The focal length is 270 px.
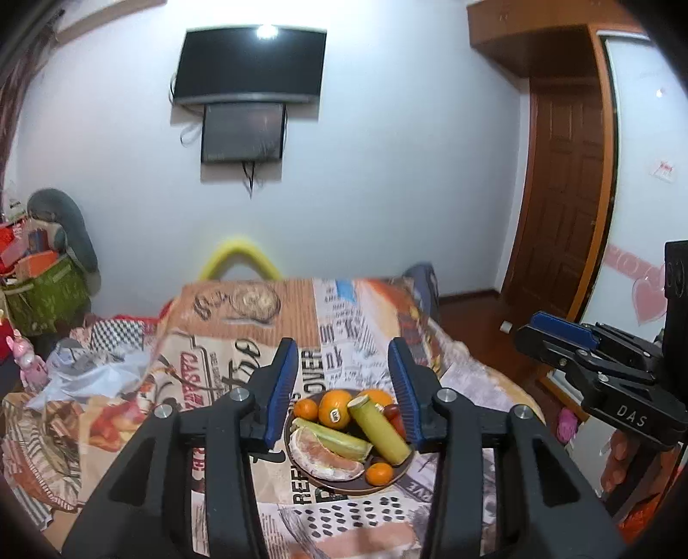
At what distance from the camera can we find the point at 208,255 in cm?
124.9

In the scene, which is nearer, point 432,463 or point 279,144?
point 432,463

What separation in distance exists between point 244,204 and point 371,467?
4.098 feet

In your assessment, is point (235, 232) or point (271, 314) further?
point (235, 232)

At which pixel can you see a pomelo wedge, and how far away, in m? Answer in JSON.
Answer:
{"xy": [320, 459], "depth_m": 0.275}

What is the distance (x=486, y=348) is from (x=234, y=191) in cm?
174.1

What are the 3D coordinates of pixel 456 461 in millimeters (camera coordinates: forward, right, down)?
(49, 27, 45)

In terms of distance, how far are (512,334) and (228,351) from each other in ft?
6.19

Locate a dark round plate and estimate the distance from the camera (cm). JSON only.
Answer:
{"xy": [344, 488], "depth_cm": 25.1}

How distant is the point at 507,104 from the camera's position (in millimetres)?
1475

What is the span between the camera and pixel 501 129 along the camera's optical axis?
5.076 ft

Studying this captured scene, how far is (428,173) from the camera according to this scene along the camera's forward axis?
1.49 m

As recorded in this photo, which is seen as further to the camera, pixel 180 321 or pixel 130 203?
pixel 130 203

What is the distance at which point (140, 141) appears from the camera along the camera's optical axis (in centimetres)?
88.4

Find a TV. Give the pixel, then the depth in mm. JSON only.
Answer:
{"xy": [250, 65], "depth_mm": 881}

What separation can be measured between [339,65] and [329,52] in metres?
0.10

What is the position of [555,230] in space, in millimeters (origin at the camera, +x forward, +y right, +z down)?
(1496, 1581, -353)

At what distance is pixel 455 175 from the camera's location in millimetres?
1565

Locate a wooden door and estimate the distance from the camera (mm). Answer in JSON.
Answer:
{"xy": [563, 207], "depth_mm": 1397}

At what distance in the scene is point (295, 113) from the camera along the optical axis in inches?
44.09

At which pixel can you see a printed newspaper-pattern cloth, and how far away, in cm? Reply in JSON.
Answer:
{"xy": [241, 344], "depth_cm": 48.9}

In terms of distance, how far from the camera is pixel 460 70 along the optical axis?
1.26 metres
